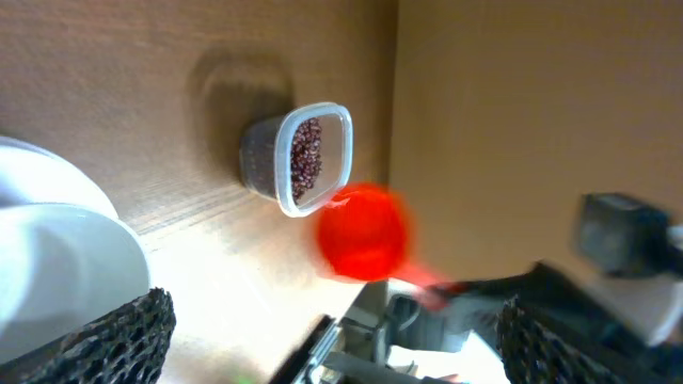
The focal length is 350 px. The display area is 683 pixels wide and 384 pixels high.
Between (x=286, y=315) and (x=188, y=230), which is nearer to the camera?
(x=188, y=230)

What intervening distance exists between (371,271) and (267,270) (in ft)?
0.990

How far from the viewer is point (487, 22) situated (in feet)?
2.319

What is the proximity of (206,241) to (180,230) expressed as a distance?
1.47 inches

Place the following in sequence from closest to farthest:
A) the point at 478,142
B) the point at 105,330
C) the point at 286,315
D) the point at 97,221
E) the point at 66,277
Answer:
1. the point at 105,330
2. the point at 97,221
3. the point at 66,277
4. the point at 286,315
5. the point at 478,142

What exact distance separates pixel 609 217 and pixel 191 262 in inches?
13.55

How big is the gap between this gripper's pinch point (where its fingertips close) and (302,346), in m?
0.562

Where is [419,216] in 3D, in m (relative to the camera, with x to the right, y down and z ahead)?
(0.203, 0.061, 0.904)

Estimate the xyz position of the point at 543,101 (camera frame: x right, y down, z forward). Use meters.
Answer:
(0.410, -0.185, 0.698)

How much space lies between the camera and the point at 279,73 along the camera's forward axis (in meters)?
0.428

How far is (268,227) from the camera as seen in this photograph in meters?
0.456

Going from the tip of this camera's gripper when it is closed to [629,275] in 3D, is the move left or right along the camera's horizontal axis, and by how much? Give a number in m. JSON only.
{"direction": "right", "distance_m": 0.162}

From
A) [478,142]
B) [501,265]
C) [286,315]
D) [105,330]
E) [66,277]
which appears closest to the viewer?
[105,330]

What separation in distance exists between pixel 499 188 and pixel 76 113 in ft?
2.549

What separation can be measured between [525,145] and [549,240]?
22.2 cm

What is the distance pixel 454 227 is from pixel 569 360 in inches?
32.87

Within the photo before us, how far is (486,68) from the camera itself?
0.732 m

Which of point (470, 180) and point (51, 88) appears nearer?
point (51, 88)

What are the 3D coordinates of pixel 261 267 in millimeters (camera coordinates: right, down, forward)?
(-105, 98, 457)

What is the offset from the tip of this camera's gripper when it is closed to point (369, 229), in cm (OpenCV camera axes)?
(1.7, -1.3, 9.9)

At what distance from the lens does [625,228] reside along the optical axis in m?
0.191

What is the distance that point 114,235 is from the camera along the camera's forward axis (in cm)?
19.1

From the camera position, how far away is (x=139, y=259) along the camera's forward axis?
0.201m

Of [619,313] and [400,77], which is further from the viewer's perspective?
[400,77]

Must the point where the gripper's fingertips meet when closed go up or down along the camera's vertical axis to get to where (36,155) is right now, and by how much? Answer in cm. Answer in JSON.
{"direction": "up", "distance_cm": 5.4}

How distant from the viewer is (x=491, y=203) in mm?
807

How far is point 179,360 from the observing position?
0.350 meters
